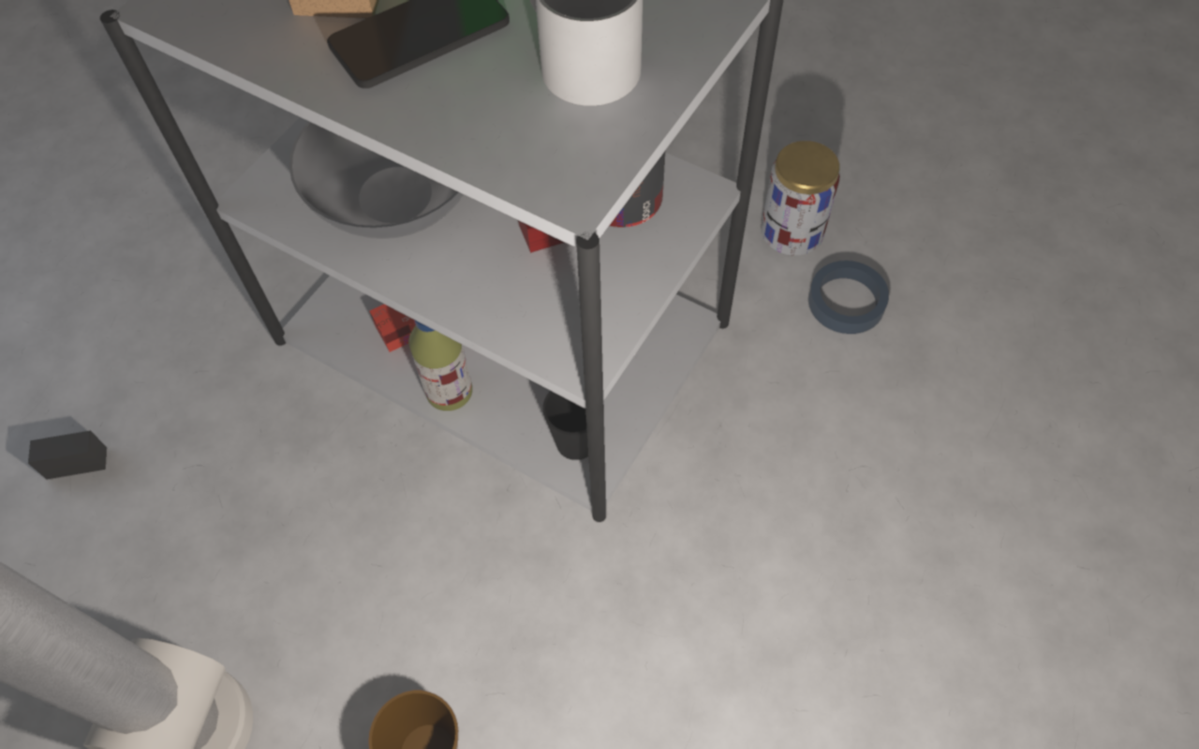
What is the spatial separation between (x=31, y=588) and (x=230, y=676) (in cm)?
34.7

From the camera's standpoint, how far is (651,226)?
42.23 inches

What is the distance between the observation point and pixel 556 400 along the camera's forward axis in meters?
1.181

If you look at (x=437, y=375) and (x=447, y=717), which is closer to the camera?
(x=447, y=717)

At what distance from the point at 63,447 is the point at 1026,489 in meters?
1.126

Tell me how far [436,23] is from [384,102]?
0.292ft

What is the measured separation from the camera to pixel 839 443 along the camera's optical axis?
1.238 metres

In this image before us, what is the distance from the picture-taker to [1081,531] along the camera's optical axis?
3.859 feet

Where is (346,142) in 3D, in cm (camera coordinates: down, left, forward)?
(-24.8, 27.1, 110.1)

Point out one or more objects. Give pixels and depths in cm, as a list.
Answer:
- phone [412,36]: 84.8 cm
- box [67,455]: 119.4 cm

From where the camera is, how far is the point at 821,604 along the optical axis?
3.733 feet

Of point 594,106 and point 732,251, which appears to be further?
point 732,251

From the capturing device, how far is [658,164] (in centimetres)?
100.9

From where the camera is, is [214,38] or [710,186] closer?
[214,38]

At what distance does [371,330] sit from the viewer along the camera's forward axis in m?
1.312

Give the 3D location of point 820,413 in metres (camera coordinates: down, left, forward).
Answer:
(0.048, -0.270, 1.259)

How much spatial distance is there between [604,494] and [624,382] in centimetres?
18.5

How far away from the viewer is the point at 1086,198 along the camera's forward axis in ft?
4.666
